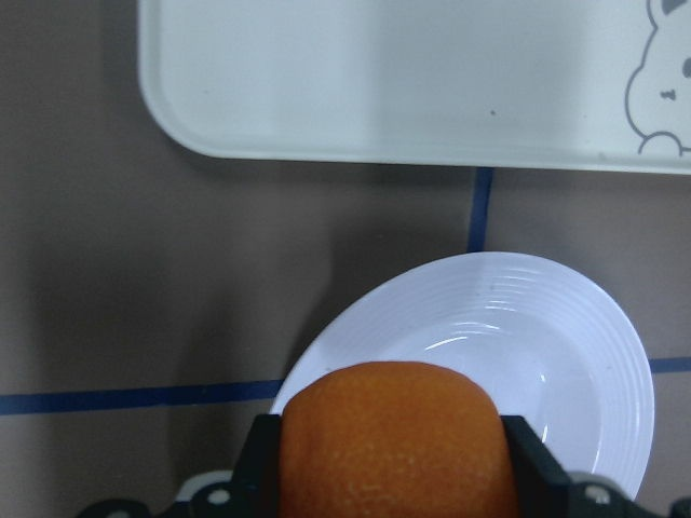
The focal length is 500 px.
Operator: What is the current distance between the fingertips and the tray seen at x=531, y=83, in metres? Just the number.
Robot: 0.187
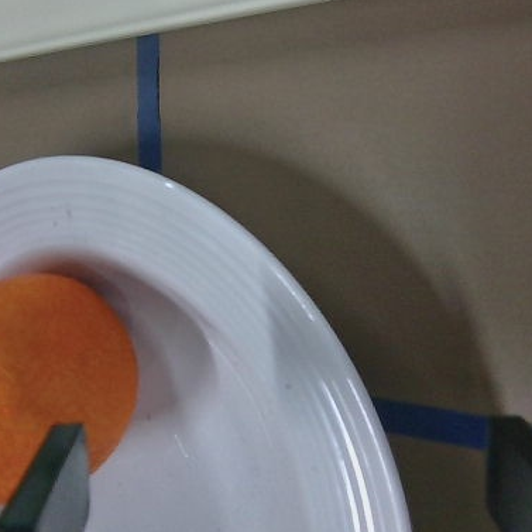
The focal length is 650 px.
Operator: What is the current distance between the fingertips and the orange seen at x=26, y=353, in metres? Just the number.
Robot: 0.076
